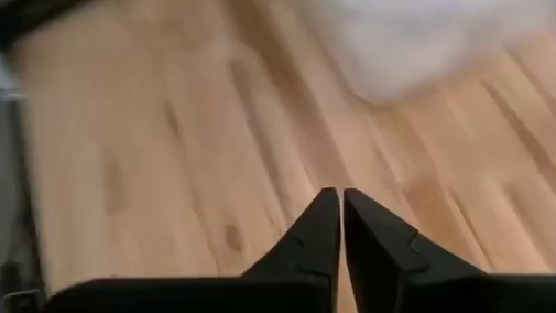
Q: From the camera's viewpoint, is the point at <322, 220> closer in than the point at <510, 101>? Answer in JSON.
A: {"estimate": true}
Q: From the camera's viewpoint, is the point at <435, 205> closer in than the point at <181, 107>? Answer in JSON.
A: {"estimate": true}
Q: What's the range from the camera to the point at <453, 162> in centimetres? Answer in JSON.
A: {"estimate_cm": 37.4}
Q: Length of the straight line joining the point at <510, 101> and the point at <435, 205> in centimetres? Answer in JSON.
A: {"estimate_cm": 14.3}
